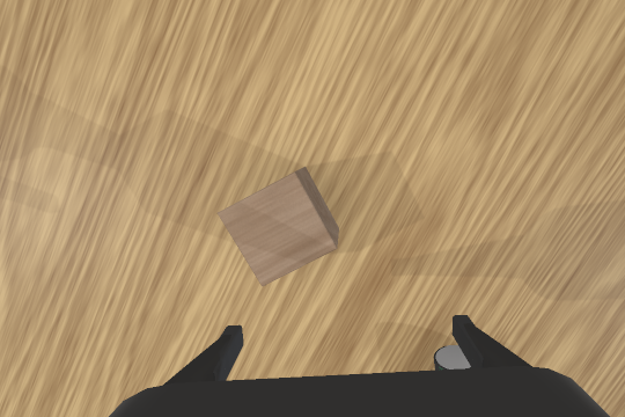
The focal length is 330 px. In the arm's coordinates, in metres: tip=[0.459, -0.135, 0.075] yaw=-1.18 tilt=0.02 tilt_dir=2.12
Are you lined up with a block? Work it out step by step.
Block: pixel (281, 226)
Where the gripper would land: (347, 274)
Offset right in the image ≈ -0.029 m
Offset up in the image ≈ 0.042 m
Image right, in the arm's axes = (cos(yaw), sin(yaw)) = (cos(-1.18), sin(-1.18)) = (0.381, -0.925)
Image up, in the arm's axes = (-sin(yaw), cos(yaw)) = (0.925, 0.381)
Move = offset right × image right + offset up × image up = -0.029 × (0.381, -0.925) + 0.042 × (0.925, 0.381) = (0.028, 0.043) m
Target = tip + move = (0.459, -0.135) + (0.028, 0.043) = (0.487, -0.092) m
Length of the move = √(0.028² + 0.043²) = 0.051 m
Lined up (within 0.02 m)? 0.051 ≥ 0.02, so no
